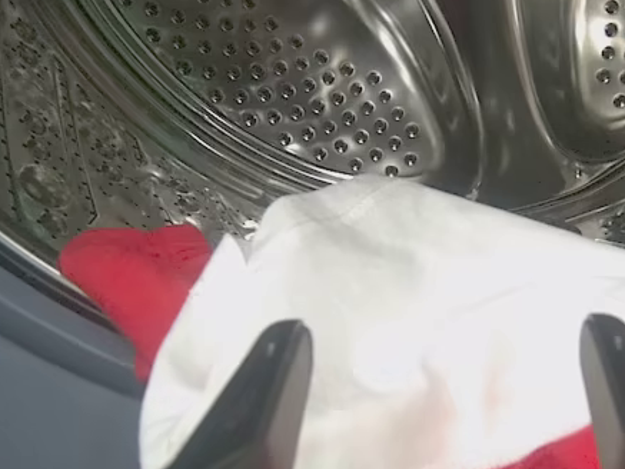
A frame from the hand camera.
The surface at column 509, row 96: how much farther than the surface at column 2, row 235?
19.6 centimetres.

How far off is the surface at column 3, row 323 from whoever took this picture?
21.9 centimetres.

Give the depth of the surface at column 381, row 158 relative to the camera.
47.5 centimetres.

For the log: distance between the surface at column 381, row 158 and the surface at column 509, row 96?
9.5 centimetres.

